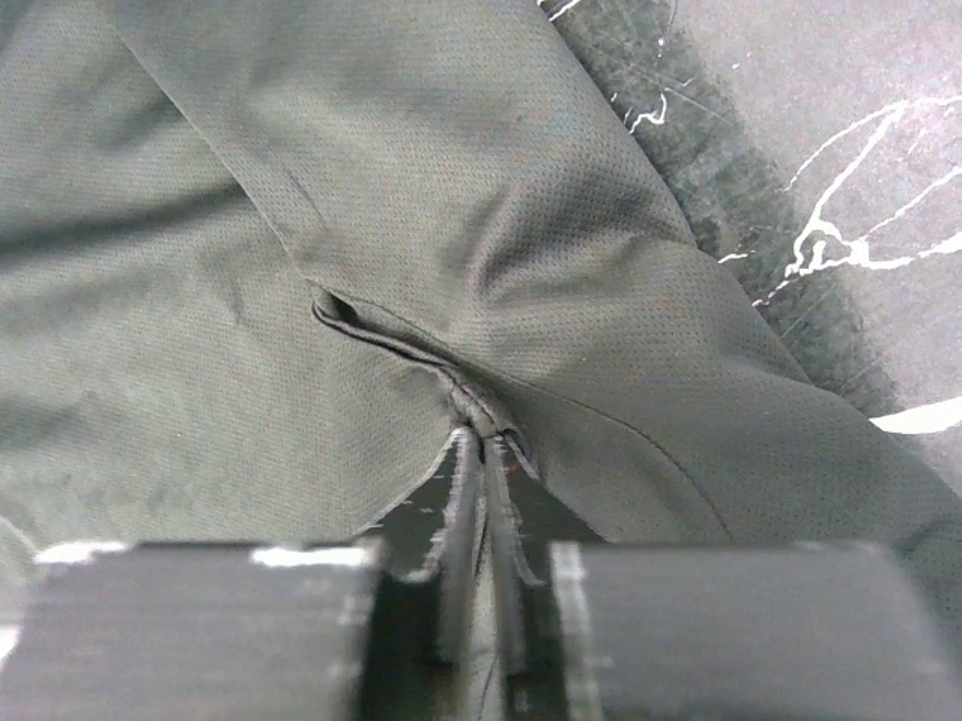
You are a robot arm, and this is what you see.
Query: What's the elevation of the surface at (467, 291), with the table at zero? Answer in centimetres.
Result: 1.5 cm
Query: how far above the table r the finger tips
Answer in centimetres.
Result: 1.8 cm
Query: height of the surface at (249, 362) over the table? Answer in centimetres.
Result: 0.0 cm
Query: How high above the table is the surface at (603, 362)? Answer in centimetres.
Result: 1.8 cm
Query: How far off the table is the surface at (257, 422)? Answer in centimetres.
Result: 0.0 cm
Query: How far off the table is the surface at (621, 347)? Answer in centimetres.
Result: 1.9 cm
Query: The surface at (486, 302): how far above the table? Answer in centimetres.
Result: 1.6 cm
